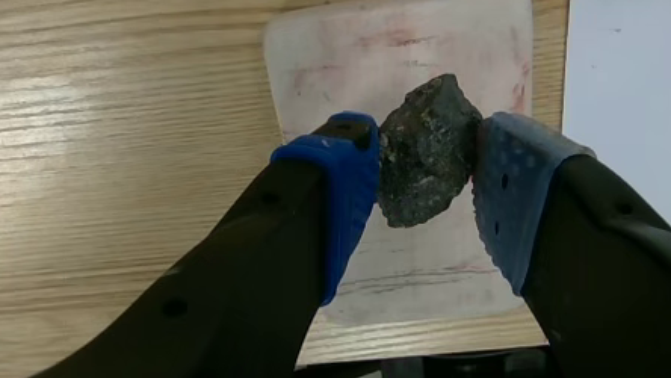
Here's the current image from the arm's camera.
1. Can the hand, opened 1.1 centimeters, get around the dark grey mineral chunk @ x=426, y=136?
nope
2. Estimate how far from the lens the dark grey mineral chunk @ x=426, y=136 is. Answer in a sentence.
Measured from the camera, the dark grey mineral chunk @ x=426, y=136 is 132 millimeters away.
